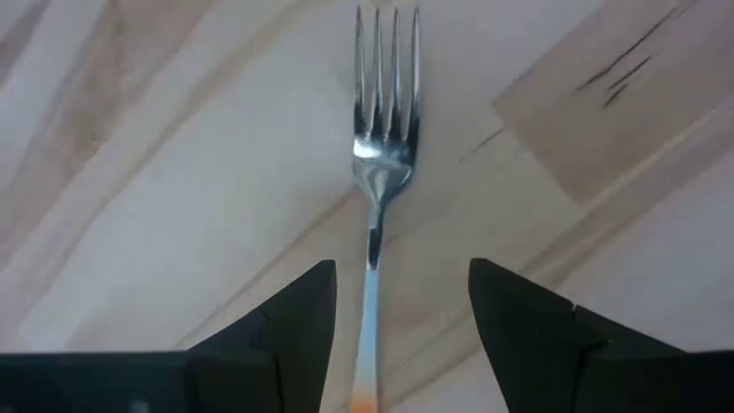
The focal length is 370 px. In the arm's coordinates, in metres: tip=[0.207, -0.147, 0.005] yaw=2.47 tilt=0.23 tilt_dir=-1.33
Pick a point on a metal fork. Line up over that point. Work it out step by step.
Metal fork: pixel (380, 173)
Where the gripper would land: (410, 244)
Offset right in the picture ≈ -0.011 m
Offset up in the picture ≈ 0.025 m
Picture right, in the arm's axes = (cos(yaw), sin(yaw)) = (cos(2.47), sin(2.47)) = (-0.783, 0.622)
Picture up, in the arm's axes = (-sin(yaw), cos(yaw)) = (-0.622, -0.783)
Move = offset right × picture right + offset up × picture up = -0.011 × (-0.783, 0.622) + 0.025 × (-0.622, -0.783) = (-0.007, -0.026) m
New position = tip + move = (0.207, -0.147) + (-0.007, -0.026) = (0.200, -0.173) m
Length of the move = √((-0.007)² + (-0.026)²) = 0.027 m
Already lined up (within 0.02 m)? 0.027 ≥ 0.02, so no
